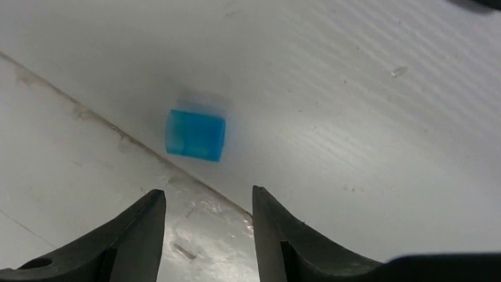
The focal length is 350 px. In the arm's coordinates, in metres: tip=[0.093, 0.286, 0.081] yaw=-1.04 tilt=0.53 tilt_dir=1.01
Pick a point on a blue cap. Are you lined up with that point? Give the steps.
Blue cap: pixel (194, 134)
Spot straight below the gripper: (238, 143)
Error right in the picture: about -0.023 m
Error up in the picture: about 0.006 m
Picture right, in the arm's axes = (cos(yaw), sin(yaw)) = (cos(-1.04), sin(-1.04)) = (0.506, -0.862)
Picture up, in the arm's axes = (-sin(yaw), cos(yaw)) = (0.862, 0.506)
Move = error right * picture right + error up * picture up = -0.023 * (0.506, -0.862) + 0.006 * (0.862, 0.506) = (-0.006, 0.023) m
Target = tip + move = (0.093, 0.286) + (-0.006, 0.023) = (0.087, 0.309) m
Distance to move = sqrt((-0.006)^2 + 0.023^2) = 0.024 m
Lined up (within 0.02 m)? 0.024 >= 0.02, so no
